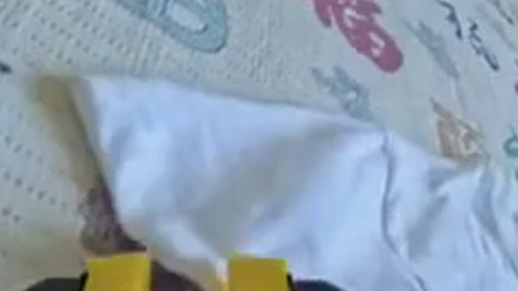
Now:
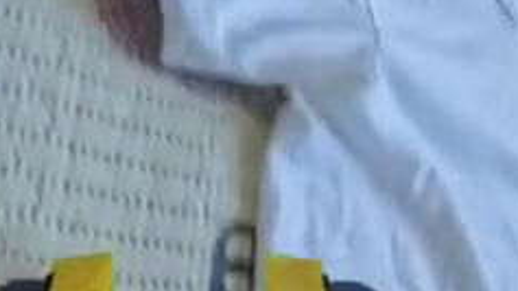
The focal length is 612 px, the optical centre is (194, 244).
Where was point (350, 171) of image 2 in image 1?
out of view
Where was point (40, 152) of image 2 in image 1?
out of view
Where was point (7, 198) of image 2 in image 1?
out of view
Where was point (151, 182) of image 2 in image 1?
out of view
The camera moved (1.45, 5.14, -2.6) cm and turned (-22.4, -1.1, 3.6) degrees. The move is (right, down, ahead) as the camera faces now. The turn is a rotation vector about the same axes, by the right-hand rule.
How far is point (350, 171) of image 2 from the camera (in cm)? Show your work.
In image 1: out of view, so can't triangulate
Depth by eye ≈ 32.1 cm
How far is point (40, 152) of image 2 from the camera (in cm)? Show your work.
In image 1: out of view, so can't triangulate
Depth by eye ≈ 23.5 cm
